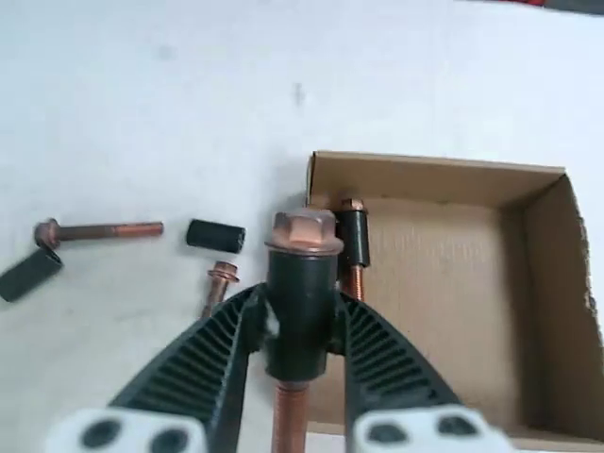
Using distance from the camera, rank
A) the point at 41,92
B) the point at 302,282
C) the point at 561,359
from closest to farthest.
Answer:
1. the point at 302,282
2. the point at 561,359
3. the point at 41,92

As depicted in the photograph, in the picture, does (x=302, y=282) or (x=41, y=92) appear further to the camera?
(x=41, y=92)

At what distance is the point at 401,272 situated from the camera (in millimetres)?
273

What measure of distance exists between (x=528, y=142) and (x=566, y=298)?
12.7cm

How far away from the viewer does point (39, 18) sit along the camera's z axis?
1.172 feet

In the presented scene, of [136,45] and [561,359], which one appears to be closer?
[561,359]

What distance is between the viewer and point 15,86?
326 mm

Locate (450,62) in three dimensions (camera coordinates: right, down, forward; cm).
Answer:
(11.3, -13.2, 34.5)

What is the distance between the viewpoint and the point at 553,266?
0.840ft

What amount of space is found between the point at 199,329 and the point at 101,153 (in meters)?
0.242

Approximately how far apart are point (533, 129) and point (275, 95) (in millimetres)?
197

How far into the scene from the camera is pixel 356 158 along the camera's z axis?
250mm

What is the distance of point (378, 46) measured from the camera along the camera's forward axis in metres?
0.350

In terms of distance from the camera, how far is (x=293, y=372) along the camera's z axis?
0.404 feet

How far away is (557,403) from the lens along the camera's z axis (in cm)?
24.1

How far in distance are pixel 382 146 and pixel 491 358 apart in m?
0.158

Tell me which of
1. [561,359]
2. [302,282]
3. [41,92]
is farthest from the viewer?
[41,92]

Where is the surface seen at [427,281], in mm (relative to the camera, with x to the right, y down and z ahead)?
(74, 35, 271)

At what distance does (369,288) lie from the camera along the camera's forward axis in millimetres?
268

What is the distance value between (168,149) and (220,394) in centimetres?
25.0

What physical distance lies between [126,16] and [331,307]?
1.140 ft

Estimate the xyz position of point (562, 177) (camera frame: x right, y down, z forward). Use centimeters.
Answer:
(14.9, -2.9, 25.3)
